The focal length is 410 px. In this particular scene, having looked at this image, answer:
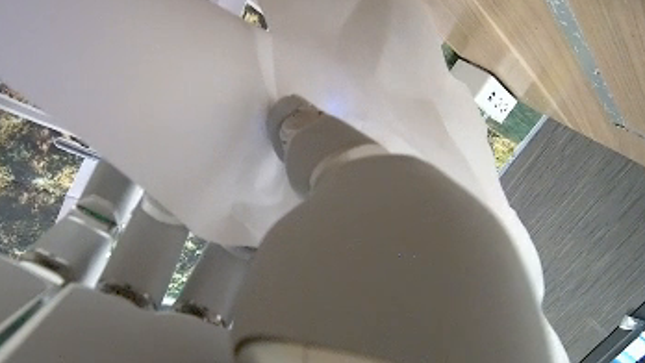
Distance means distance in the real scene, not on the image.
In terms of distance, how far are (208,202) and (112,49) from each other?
4.9cm

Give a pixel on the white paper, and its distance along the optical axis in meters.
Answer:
(115, 36), 0.109 meters

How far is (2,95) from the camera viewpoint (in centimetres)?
34.4

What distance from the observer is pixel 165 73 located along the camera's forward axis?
0.380 feet

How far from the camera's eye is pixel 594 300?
180.3cm

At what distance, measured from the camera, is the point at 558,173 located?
190.4cm

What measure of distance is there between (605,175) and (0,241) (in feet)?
6.63

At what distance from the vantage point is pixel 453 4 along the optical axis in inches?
19.62

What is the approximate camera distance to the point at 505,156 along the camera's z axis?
1.03 metres

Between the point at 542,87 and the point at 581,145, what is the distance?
142.1cm

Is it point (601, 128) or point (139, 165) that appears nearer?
point (139, 165)

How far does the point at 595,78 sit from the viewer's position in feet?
1.51

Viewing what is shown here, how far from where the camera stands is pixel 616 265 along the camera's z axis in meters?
1.78

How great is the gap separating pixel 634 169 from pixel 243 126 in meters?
2.03

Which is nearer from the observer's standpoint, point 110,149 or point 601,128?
point 110,149

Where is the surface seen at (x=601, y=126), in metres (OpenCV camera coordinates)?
(0.370, -0.065, 0.647)

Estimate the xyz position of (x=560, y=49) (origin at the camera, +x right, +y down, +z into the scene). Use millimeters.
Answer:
(214, -111, 439)
